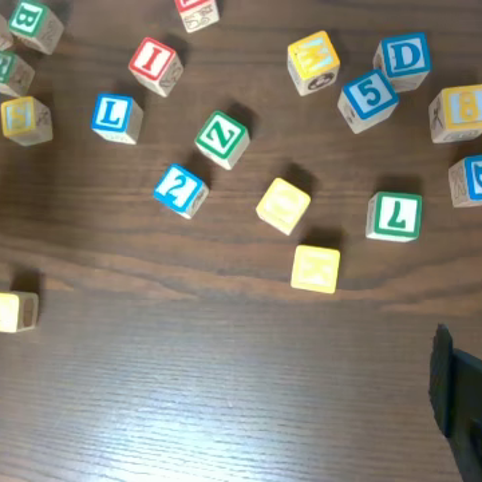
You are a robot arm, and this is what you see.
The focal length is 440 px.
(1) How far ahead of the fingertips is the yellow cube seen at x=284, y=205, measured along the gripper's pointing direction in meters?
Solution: Still 0.225 meters.
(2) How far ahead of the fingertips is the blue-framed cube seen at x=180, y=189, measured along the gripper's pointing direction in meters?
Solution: Still 0.244 meters.
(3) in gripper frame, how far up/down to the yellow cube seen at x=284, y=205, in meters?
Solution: The up/down move of the end effector in its own frame that lines it up with the yellow cube seen at x=284, y=205 is 0.038 meters down.
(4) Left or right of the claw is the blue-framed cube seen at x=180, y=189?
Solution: Hmm, left.
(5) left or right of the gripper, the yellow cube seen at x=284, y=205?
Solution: It's right for the yellow cube seen at x=284, y=205.
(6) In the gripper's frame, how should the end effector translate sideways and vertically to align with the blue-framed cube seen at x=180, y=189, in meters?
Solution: It's 0.015 meters left and 0.032 meters down in the gripper's frame.
